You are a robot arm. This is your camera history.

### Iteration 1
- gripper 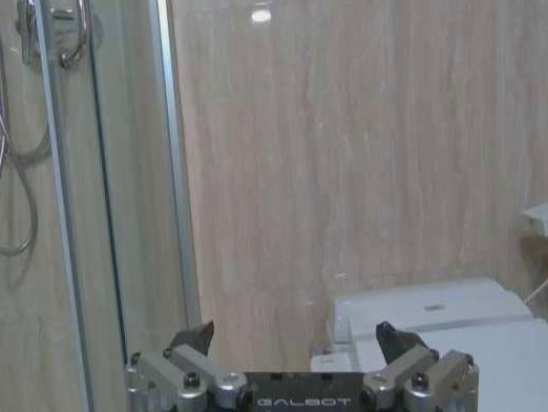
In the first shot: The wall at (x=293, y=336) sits 950 millimeters from the camera.
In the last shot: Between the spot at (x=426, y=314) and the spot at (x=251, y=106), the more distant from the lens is the spot at (x=251, y=106).

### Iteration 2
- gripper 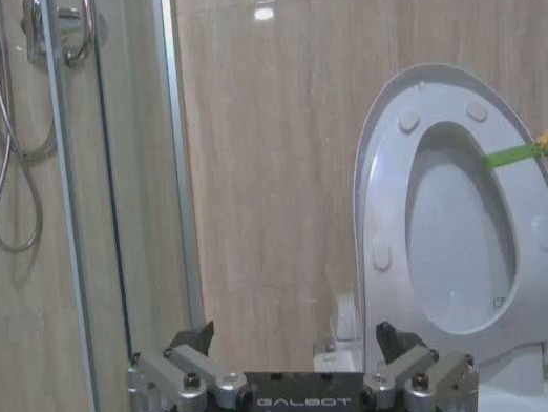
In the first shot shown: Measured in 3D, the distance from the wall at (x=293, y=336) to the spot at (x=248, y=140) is 431 millimeters.
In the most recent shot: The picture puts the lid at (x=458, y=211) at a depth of 692 millimeters.

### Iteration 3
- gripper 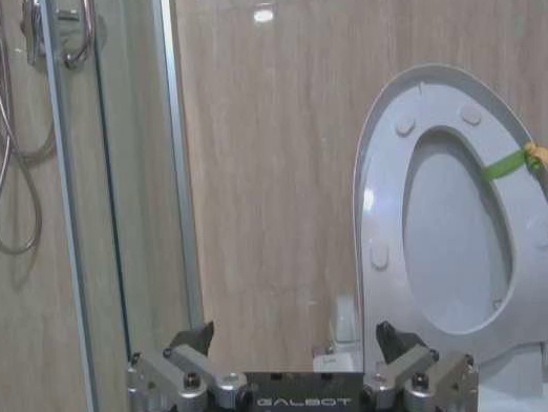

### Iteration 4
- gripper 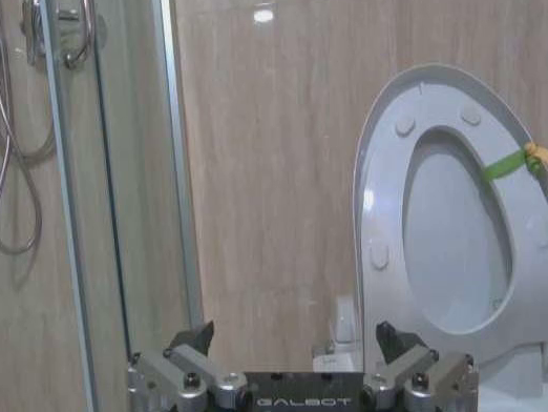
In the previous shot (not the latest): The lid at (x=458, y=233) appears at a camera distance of 689 millimeters.
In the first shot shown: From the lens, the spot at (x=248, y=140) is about 959 millimeters away.
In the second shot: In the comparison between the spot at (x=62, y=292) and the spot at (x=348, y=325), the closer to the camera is the spot at (x=348, y=325).
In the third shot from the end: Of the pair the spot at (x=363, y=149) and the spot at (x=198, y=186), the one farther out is the spot at (x=198, y=186).
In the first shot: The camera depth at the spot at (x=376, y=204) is 962 millimeters.
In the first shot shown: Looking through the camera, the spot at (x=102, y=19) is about 657 millimeters away.
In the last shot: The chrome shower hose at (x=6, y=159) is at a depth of 989 millimeters.
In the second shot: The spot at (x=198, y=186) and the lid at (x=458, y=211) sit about 650 millimeters from each other.
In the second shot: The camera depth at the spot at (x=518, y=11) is 941 millimeters.
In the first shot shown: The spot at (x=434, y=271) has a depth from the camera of 968 millimeters.
